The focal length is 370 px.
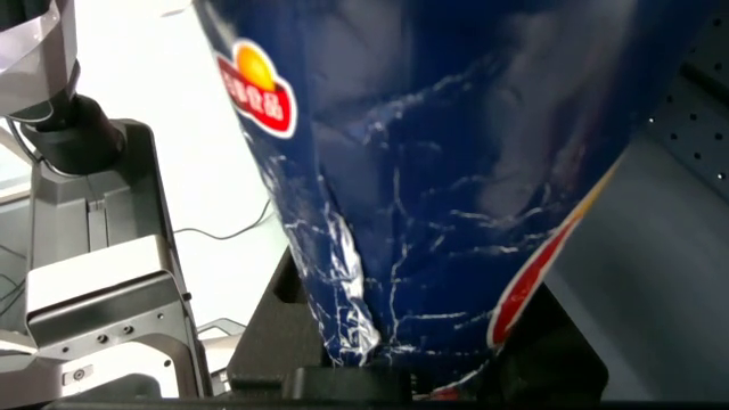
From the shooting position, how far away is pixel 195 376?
1.262 feet

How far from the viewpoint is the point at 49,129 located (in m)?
0.413

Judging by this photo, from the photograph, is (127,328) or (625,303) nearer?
(625,303)

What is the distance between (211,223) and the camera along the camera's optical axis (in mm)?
1293

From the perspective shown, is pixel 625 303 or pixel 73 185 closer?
pixel 625 303

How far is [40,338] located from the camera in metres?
0.389

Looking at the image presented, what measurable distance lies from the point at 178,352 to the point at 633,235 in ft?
1.431

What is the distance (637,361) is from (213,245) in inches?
48.83

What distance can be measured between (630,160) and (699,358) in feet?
0.544

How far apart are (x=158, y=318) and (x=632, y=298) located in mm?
448

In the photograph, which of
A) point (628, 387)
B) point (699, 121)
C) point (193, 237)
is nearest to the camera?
point (628, 387)

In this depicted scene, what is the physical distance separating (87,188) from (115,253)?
109 millimetres

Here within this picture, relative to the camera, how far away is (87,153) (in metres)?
0.449

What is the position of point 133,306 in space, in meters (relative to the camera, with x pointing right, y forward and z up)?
(-0.252, 0.411, -0.111)

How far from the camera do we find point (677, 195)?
1.012 ft

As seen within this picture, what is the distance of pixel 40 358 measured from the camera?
0.377 meters

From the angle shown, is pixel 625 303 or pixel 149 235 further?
pixel 149 235

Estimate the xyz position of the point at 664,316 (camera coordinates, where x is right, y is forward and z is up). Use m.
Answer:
(0.210, 0.257, -0.076)

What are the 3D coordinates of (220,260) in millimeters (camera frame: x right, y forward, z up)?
(-472, 1247, -180)

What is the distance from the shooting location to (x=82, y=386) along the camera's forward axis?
36.2 cm

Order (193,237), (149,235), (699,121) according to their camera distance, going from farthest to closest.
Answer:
(193,237) > (149,235) > (699,121)

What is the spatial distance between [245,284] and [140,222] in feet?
2.591

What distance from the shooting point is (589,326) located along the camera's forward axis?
25.3 centimetres
